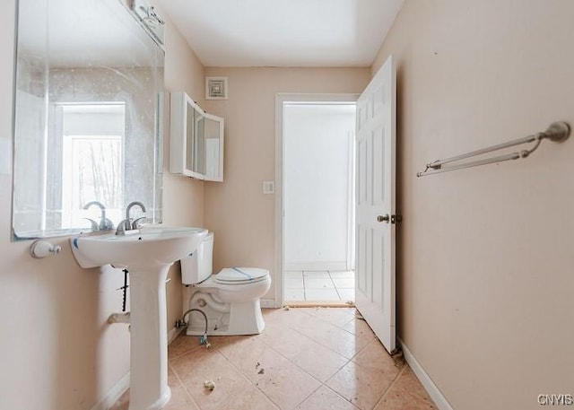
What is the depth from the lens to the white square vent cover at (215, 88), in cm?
238.1
